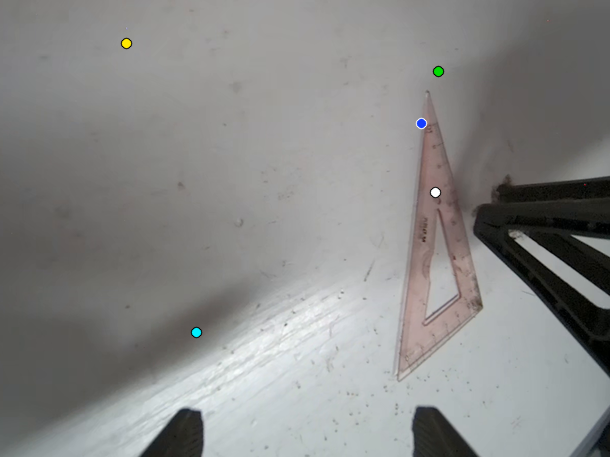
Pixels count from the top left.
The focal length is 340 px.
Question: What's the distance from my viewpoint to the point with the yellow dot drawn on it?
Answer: About 11.4 centimeters.

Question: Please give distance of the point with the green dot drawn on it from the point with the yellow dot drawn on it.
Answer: Roughly 14.2 centimeters.

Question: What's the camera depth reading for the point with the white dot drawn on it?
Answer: Roughly 17.9 centimeters from the viewpoint.

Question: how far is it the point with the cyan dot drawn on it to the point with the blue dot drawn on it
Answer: Roughly 13.8 centimeters.

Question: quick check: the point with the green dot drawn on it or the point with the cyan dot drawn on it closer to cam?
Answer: The point with the cyan dot drawn on it, by the look of it.

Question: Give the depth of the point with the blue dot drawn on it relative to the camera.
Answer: Its depth is about 17.2 centimeters.

